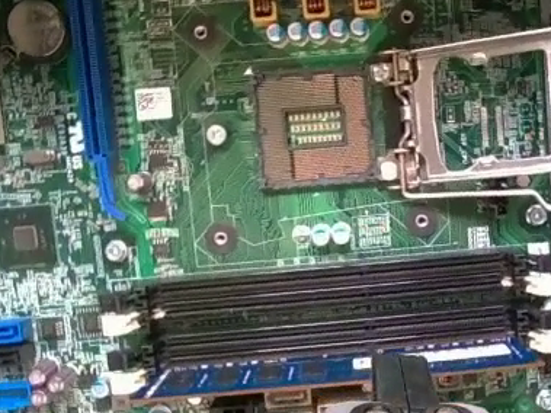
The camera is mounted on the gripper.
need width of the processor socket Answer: About 41 millimetres.
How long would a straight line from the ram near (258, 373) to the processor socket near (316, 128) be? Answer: About 90 millimetres.
